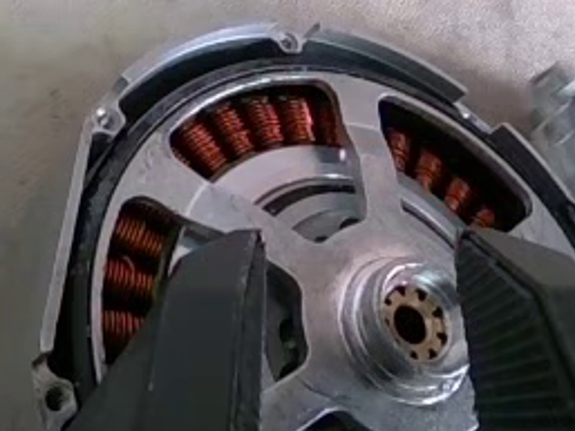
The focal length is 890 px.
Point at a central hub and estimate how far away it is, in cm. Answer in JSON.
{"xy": [403, 309], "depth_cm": 12.0}
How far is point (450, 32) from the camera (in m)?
0.18
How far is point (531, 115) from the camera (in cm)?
17.4
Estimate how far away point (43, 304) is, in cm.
9.9
